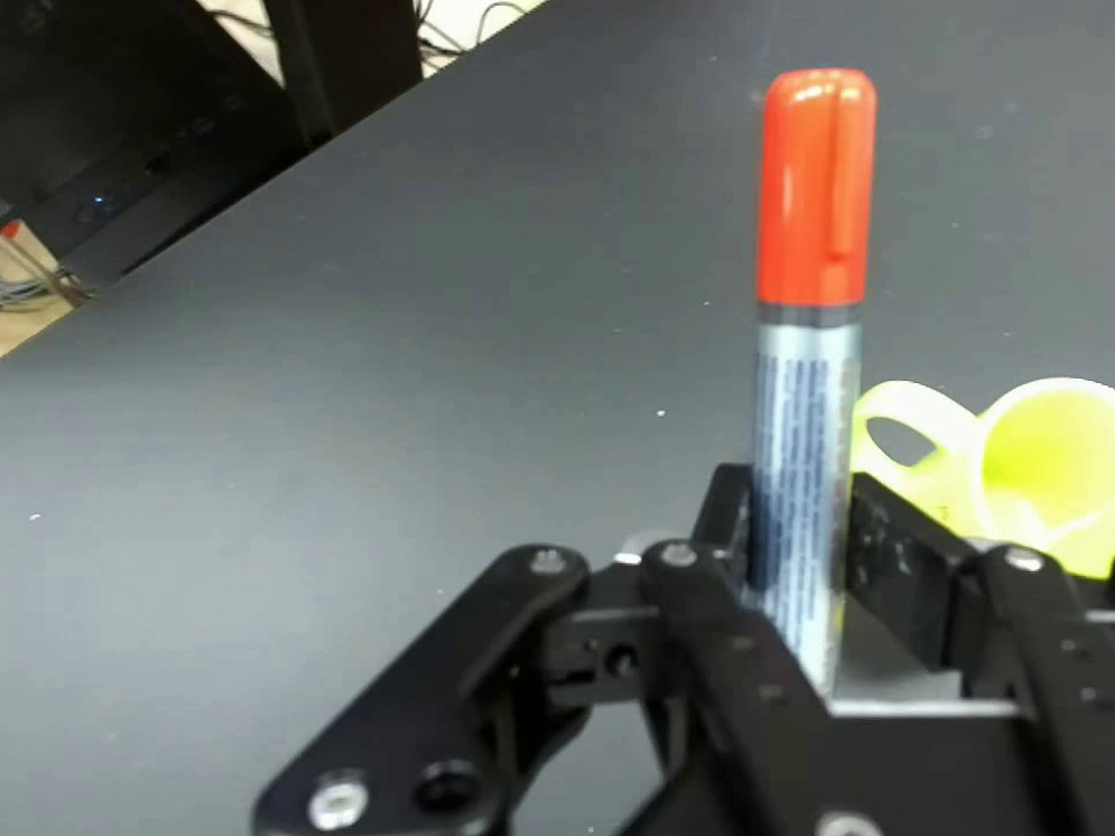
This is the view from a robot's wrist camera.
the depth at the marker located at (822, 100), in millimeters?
135 mm
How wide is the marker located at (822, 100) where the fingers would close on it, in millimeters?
18 mm
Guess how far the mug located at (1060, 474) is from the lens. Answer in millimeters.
346 mm
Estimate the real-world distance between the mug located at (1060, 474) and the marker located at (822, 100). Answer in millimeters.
264 mm
